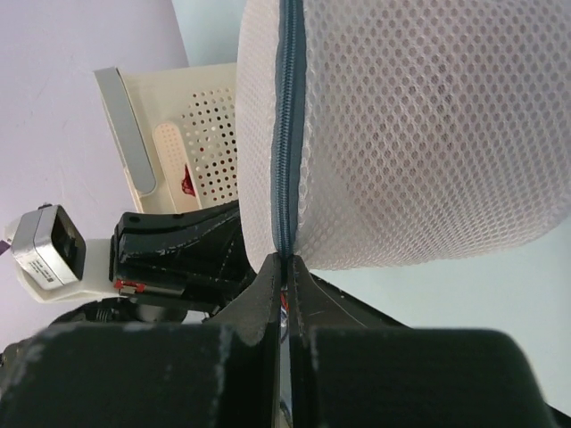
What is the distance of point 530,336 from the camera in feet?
0.746

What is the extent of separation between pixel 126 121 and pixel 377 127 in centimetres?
30.7

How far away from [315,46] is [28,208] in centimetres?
83.2

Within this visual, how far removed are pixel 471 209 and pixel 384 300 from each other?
0.246 m

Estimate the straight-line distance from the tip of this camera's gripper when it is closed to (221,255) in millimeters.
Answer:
148

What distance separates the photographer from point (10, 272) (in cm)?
70.5

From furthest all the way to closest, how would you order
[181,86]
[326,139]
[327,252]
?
[181,86] > [327,252] > [326,139]

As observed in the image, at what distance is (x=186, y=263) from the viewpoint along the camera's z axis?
0.274 m

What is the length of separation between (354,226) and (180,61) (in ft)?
2.725

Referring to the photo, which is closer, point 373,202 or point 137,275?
point 373,202

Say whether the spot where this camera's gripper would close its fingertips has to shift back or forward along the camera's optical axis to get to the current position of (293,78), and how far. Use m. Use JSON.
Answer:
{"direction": "back", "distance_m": 0.036}

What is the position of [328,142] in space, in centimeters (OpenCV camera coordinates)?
(1.4, -2.6, 12.1)

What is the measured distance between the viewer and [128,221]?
27.8 cm

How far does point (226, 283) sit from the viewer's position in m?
0.294

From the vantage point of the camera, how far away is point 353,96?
0.387 feet

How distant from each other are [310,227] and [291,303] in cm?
4.7

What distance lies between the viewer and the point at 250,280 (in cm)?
30.4

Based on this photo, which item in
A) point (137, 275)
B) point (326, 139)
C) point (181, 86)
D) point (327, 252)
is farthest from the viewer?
point (181, 86)

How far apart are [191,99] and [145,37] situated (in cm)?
53.3

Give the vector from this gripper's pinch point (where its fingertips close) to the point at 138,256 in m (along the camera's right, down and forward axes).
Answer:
(-0.110, 0.012, 0.106)

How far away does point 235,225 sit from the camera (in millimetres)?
283

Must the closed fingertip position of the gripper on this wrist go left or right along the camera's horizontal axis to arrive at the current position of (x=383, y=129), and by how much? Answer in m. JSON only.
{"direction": "right", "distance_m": 0.034}

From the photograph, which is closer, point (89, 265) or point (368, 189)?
point (368, 189)

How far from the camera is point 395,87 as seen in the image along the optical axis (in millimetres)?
118

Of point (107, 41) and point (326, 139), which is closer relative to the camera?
point (326, 139)

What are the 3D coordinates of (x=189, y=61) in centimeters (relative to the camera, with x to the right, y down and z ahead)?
(-21.6, -33.6, 74.8)

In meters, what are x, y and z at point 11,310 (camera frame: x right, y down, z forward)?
(-0.576, 0.195, 0.714)
